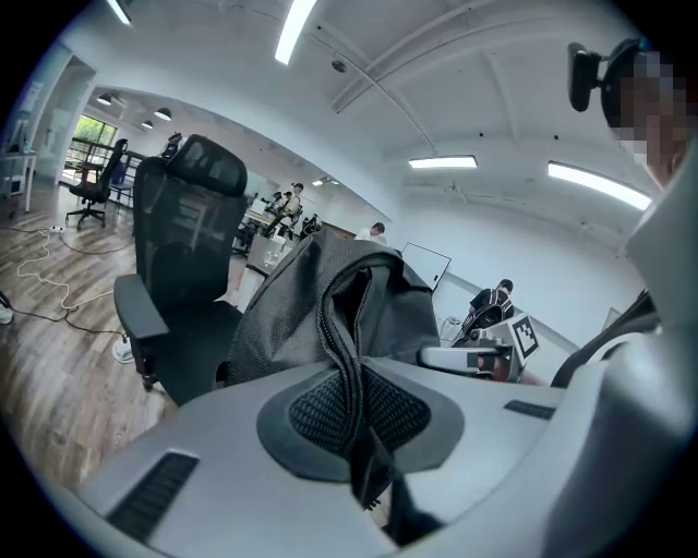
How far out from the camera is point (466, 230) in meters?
2.813

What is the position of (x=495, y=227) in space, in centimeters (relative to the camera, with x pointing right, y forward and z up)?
(273.7, 244.8, 95.8)

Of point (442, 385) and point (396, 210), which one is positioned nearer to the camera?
point (442, 385)

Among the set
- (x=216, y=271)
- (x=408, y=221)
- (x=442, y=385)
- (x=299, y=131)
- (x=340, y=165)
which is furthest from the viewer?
(x=408, y=221)

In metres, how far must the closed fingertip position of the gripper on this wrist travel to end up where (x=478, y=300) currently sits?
2.091

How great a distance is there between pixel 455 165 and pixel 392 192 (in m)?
1.966

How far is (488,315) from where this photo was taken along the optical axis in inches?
54.93

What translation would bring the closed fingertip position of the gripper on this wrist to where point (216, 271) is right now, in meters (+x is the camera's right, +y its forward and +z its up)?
(-0.641, 0.541, 0.081)

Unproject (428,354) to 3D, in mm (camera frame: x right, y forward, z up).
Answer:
(90, 172, -90)

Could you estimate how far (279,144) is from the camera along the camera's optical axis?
91.67 inches

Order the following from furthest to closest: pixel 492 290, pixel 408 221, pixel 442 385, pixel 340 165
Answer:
pixel 408 221 → pixel 340 165 → pixel 492 290 → pixel 442 385

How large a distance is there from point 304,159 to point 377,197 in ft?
5.944

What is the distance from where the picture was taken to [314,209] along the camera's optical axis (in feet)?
17.950

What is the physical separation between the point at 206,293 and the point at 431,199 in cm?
425.7

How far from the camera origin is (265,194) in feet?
15.107

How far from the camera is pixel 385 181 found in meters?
3.535

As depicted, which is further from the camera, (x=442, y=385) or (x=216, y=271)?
(x=216, y=271)

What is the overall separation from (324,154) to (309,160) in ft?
1.130

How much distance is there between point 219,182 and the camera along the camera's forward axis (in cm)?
51.3

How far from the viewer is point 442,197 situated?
3.262 meters

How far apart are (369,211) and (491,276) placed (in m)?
3.322

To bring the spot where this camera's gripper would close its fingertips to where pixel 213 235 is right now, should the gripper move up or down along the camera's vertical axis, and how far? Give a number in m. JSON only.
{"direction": "up", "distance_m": 0.237}

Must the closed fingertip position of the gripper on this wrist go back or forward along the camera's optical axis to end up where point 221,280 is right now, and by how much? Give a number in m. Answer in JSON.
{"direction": "forward", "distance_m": 0.583}

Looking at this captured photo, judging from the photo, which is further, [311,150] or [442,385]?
[311,150]

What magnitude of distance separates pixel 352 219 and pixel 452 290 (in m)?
3.342

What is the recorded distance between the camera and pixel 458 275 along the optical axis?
275.5 centimetres

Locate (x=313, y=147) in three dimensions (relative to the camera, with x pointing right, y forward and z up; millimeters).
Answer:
(-706, 2602, 2471)
